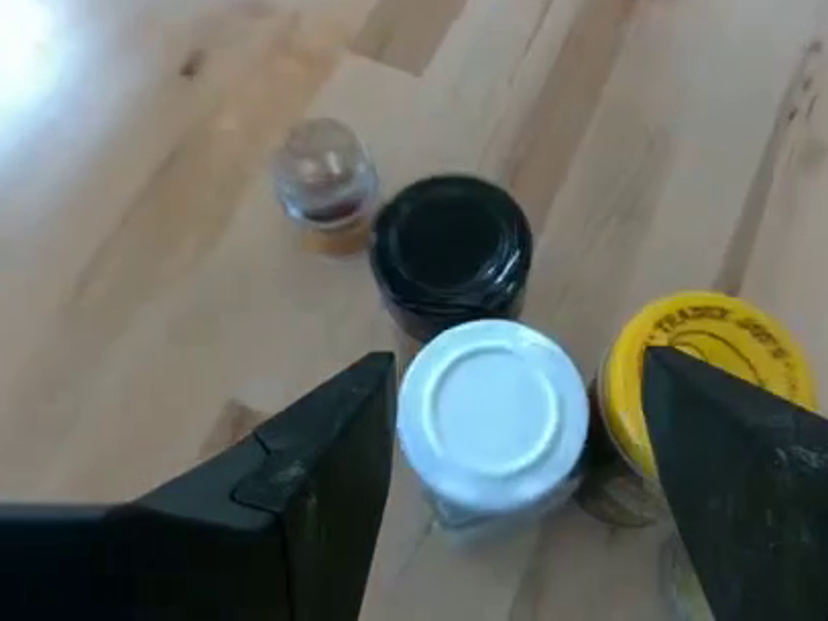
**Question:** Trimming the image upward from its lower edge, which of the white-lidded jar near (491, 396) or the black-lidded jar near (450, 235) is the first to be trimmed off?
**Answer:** The white-lidded jar

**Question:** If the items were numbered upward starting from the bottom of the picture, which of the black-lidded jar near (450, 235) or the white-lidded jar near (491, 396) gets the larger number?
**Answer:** The black-lidded jar

